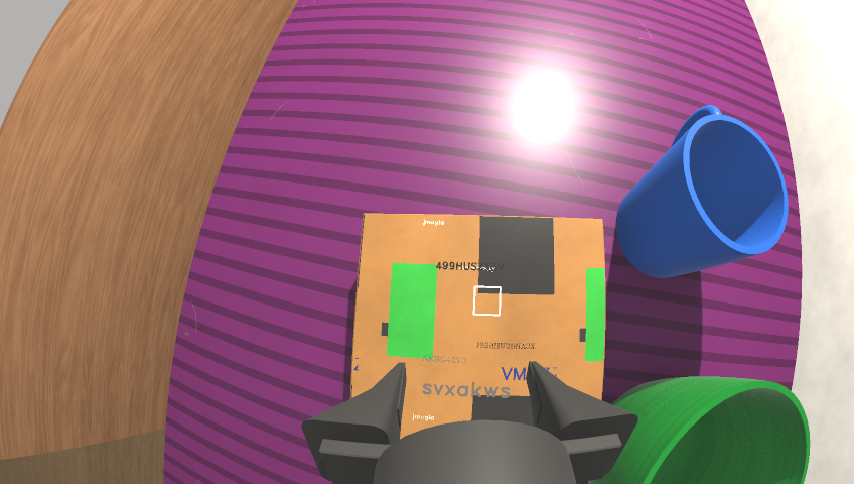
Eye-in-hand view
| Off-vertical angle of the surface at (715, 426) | 11° |
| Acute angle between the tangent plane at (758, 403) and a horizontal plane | 87° |
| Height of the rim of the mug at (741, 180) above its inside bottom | 10.9 cm |
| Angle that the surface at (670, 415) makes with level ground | 88° |
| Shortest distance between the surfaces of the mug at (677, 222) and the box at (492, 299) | 3.0 cm |
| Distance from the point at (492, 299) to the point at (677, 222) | 11.6 cm |
